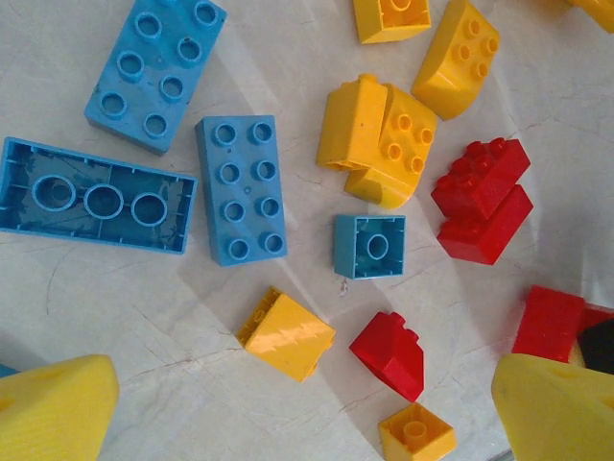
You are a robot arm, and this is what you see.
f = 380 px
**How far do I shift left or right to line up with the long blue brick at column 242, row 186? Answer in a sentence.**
The sideways correction needed to align the end effector with the long blue brick at column 242, row 186 is 1 inch left.

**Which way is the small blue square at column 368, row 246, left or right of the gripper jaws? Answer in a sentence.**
In the photo, the small blue square at column 368, row 246 is found to the right of the gripper.

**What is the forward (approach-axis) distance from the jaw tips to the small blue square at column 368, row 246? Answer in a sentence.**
The approach depth from the fingertips to the small blue square at column 368, row 246 is about 4 inches.

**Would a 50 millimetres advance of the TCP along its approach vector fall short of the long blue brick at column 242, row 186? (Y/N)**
Y

